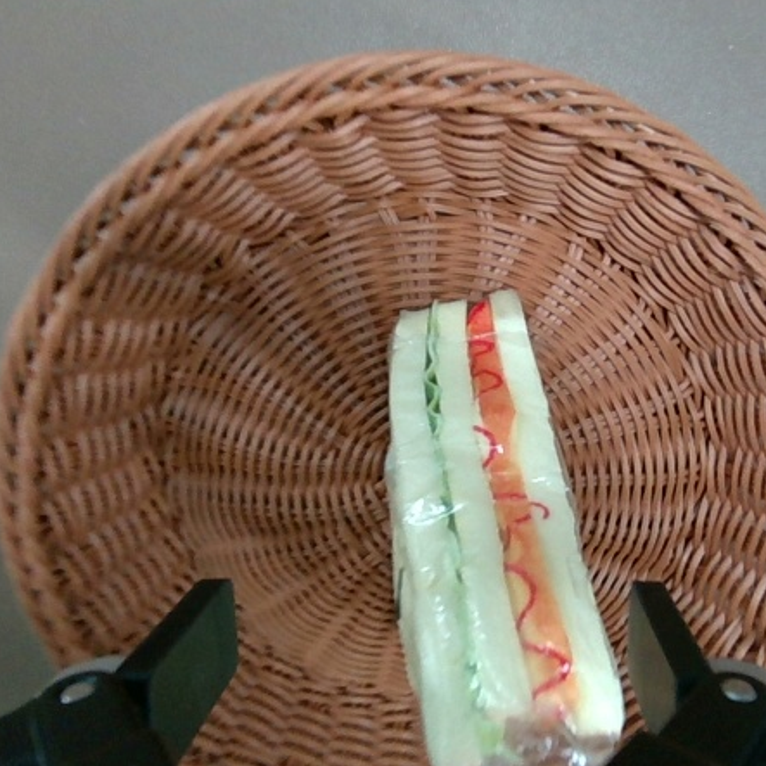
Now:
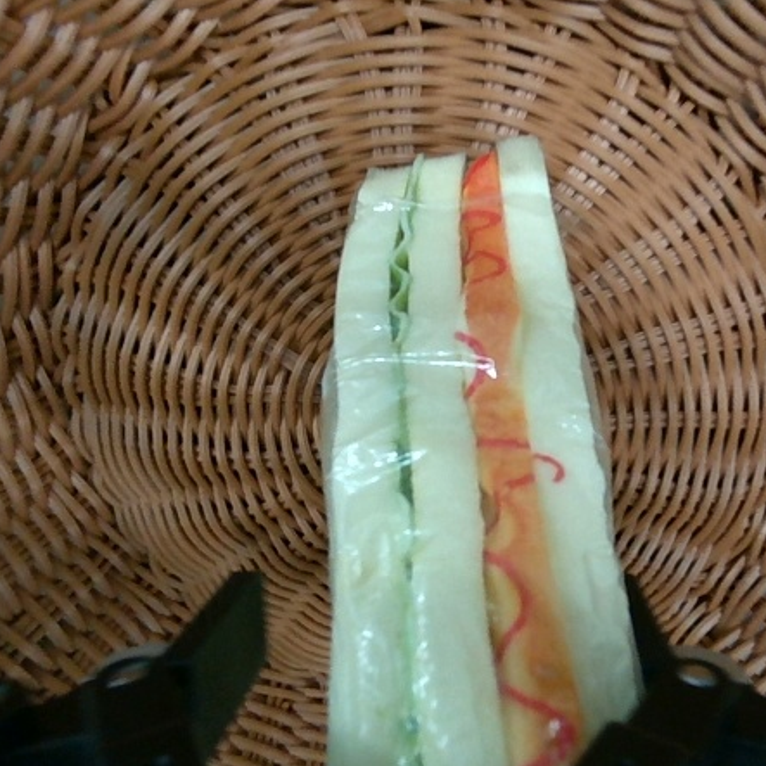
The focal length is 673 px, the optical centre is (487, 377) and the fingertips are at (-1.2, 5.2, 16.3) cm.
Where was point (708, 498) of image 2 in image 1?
[642, 537]
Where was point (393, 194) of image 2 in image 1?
[420, 330]
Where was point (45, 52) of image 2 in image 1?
[190, 242]
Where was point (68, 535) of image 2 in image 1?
[163, 574]
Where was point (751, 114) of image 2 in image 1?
[657, 274]
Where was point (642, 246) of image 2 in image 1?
[588, 359]
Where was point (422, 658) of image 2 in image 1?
[477, 625]
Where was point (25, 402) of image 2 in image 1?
[138, 473]
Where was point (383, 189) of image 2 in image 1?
[412, 326]
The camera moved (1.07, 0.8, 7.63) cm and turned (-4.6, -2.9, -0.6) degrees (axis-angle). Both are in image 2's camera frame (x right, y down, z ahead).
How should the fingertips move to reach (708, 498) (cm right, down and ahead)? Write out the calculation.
Same point in image 1: (642, 537)
Lens distortion: small
With the camera's turn undone = (642, 537) rotated by (4.6, 2.9, 0.6) degrees = (674, 484)
Shift in x = 674 - 708 = -34 px
Pixels from centre = 674 - 487 = 187 px
Depth = (focal length * move right - pixels from centre * move ahead) / shift = (673 * 1.07 - 187 * 7.63) / (-34) = (720.11 - 1426.81) / (-34) = -706.7 / (-34) = 20.8 cm
Right of the camera = (x - centre x) * depth / focal length = (708 - 487) * 20.8 / 673 = 6.8 cm
Down from the camera = (y - centre y) * depth / focal length = (498 - 377) * 20.8 / 673 = 3.7 cm
From the fingertips = (right, down, depth) - fingertips = (6.8, 3.7, 20.8) - (-1.2, 5.2, 16.3) = (8.0, -1.5, 4.5) cm
Between the fingers? no
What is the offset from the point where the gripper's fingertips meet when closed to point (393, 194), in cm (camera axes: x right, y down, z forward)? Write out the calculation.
Same point in image 1: (420, 330)
Lens distortion: small
With the camera's turn undone = (420, 330) rotated by (4.6, 2.9, 0.6) degrees = (455, 275)
Shift in y = 275 - 194 = 81 px
Pixels from centre = 275 - 377 = -102 px
Depth = (focal length * move down - pixels from centre * move ahead) / shift = (673 * 0.8 - (-102) * 7.63) / 81 = (538.4 - (-778.26)) / 81 = 1316.66 / 81 = 16.3 cm
Right of the camera = (x - centre x) * depth / focal length = (393 - 487) * 16.3 / 673 = -2.3 cm
Down from the camera = (y - centre y) * depth / focal length = (194 - 377) * 16.3 / 673 = -4.4 cm
From the fingertips = (right, down, depth) - fingertips = (-2.3, -4.4, 16.3) - (-1.2, 5.2, 16.3) = (-1.1, -9.6, 0.0) cm
Between the fingers? no
